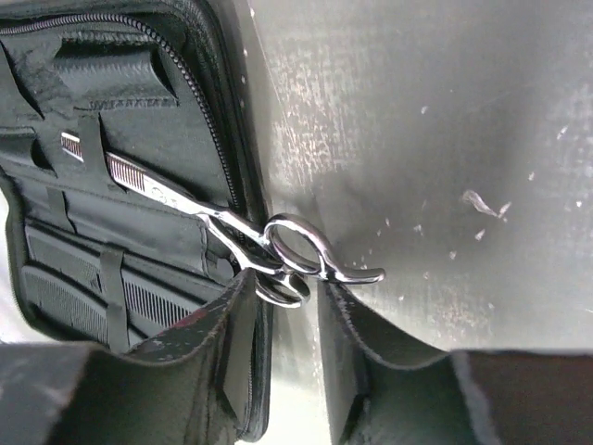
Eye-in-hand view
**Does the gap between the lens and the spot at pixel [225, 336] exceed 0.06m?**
yes

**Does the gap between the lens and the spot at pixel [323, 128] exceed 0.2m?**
no

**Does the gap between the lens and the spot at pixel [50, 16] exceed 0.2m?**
no

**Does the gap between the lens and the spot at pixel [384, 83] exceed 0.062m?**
yes

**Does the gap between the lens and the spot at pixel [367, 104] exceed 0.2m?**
no

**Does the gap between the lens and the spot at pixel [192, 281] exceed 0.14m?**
yes

